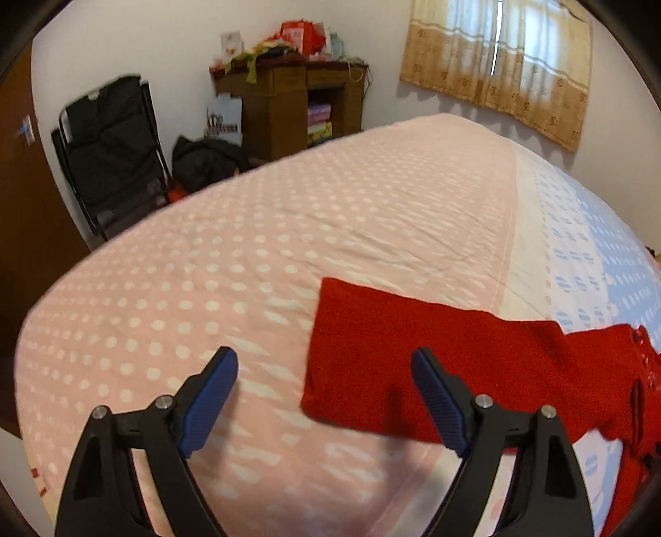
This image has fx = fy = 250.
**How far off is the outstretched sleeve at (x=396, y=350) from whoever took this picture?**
~5.5 in

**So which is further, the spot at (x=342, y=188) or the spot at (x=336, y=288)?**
the spot at (x=342, y=188)

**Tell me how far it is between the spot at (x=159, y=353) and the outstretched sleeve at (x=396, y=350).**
~5.7 in

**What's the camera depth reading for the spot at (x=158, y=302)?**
~6.1 in

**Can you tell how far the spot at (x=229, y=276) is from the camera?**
~7.0 in

